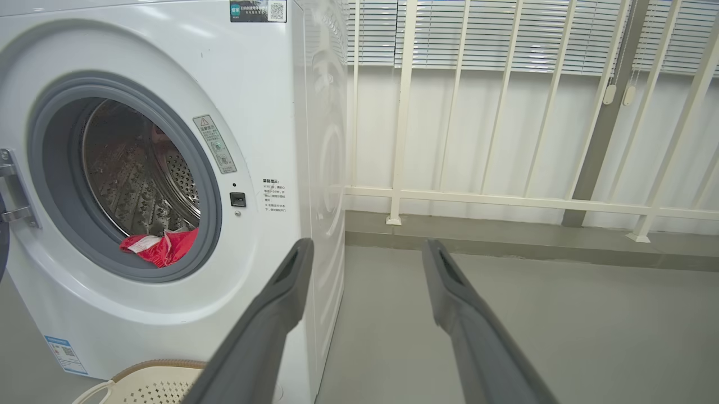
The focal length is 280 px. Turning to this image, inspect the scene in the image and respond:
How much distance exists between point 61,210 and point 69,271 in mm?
122

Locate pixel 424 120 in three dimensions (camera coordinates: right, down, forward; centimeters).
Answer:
(30.5, -35.4, 119.6)

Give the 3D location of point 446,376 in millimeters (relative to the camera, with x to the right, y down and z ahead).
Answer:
(209, 401, 617)

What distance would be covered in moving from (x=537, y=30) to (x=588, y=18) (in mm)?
158

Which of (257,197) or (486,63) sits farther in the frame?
(486,63)

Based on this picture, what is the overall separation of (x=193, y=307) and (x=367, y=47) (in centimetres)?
106.3

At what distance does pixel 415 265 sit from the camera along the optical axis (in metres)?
1.052

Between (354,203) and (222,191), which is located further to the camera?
(354,203)

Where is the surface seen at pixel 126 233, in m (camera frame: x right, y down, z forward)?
(-0.457, 0.064, 0.538)

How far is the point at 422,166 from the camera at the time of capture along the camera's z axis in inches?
49.71

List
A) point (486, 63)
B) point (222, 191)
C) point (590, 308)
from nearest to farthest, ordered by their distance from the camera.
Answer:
1. point (222, 191)
2. point (590, 308)
3. point (486, 63)

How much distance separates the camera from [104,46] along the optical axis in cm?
33.3

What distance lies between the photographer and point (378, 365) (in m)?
0.645

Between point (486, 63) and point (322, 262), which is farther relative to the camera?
point (486, 63)

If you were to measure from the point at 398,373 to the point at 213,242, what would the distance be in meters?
0.501

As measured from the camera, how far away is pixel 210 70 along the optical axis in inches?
12.65

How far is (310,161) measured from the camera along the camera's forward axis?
15.88 inches

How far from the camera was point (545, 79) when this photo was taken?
106.8 cm

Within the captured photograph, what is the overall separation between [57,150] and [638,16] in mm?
1532

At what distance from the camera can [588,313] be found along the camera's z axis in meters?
0.807

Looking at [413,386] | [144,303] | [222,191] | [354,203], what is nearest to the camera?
[222,191]

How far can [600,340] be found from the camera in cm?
70.6

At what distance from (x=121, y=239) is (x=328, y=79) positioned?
493 mm
